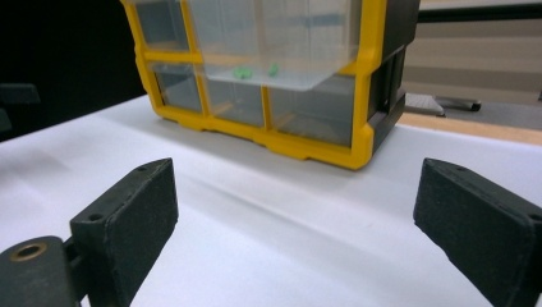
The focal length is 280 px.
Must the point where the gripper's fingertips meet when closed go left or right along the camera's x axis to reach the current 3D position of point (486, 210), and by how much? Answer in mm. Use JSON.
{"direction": "right", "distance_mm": 47}

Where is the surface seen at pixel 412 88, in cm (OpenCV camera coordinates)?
(69.7, -31.6, 136.1)

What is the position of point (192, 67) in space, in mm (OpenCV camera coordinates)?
(-111, -122, 393)

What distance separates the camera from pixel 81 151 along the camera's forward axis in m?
0.427

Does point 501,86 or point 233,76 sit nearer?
point 233,76

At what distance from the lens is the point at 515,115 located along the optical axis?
5.542 feet

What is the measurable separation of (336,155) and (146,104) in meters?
0.465

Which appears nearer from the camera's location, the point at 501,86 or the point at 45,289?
the point at 45,289

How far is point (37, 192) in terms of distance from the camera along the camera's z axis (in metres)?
0.337

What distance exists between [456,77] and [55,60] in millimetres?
1627

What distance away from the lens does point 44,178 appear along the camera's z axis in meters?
0.365

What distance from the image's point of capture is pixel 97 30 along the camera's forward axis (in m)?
1.091

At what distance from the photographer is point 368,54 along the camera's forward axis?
0.241 m

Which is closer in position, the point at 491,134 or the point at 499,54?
the point at 491,134

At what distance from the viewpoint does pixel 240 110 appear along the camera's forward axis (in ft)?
1.283

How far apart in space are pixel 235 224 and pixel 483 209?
20.9cm

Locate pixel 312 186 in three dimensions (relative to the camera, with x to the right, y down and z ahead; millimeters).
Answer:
(44, 35, 293)

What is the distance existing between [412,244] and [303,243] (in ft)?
0.275

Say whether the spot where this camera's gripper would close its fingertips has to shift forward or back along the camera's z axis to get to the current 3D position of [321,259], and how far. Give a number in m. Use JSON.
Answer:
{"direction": "forward", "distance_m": 0.099}

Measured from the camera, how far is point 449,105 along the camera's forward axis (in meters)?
1.866

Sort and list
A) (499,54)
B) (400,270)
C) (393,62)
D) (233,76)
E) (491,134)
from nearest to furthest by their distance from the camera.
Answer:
(400,270), (233,76), (393,62), (491,134), (499,54)

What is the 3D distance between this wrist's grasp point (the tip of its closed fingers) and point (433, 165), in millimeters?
50

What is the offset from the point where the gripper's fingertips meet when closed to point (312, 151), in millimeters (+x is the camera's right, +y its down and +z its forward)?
(39, -8, 208)

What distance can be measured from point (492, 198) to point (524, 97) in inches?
57.58

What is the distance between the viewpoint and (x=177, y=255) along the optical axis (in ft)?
0.755

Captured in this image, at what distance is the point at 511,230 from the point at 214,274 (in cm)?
19.1

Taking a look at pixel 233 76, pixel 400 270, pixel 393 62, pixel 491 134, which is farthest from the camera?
pixel 491 134
